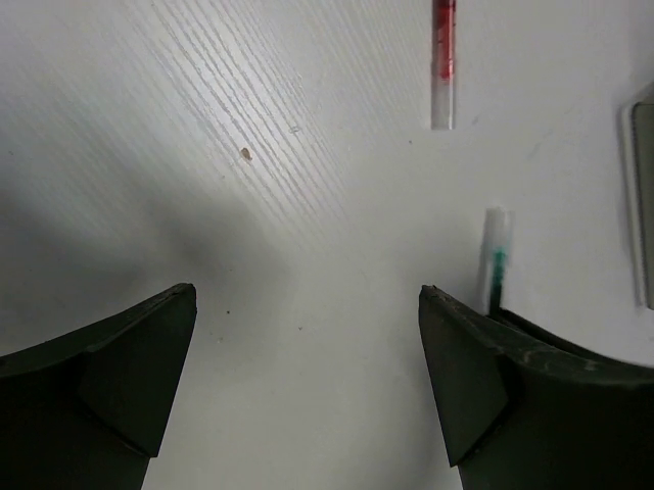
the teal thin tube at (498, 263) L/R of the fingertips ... right
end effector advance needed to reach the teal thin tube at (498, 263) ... 4.1 in
